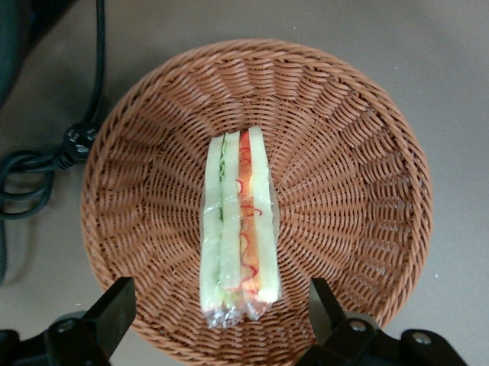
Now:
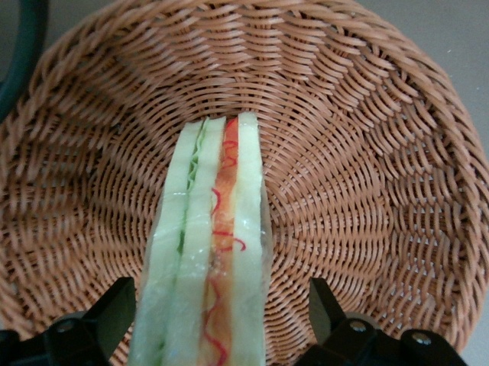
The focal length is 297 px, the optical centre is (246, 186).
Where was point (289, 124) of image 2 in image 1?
[284, 131]
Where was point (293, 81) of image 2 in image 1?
[285, 100]
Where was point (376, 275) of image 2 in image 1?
[359, 236]
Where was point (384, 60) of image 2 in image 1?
[343, 84]
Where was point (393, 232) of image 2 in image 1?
[369, 202]
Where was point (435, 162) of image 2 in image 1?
[387, 149]
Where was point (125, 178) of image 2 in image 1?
[171, 181]
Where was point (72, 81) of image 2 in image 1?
[135, 118]
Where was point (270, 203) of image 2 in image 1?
[276, 189]
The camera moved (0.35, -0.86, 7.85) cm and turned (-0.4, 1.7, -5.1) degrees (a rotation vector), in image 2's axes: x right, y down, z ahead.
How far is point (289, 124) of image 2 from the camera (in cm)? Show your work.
Same point in image 1: (284, 131)
Lens distortion: small
Without the rotation = (284, 131) rotated by (0.4, -1.7, 5.1) degrees = (280, 132)
Shift in x = 280 - 289 = -9 px, too small to triangulate
Depth by eye ≈ 19.7 cm
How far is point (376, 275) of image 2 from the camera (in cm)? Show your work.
Same point in image 1: (359, 236)
Lens distortion: small
Without the rotation = (359, 236) rotated by (0.4, -1.7, 5.1) degrees = (344, 243)
Shift in x = 344 - 376 = -32 px
Pixels from centre = 344 - 246 = 98 px
Depth = (focal length × move right - pixels from centre × move ahead) / shift = (297 × 0.35 - 98 × 7.85) / (-32) = (103.95 - 769.3) / (-32) = -665.35 / (-32) = 20.8 cm
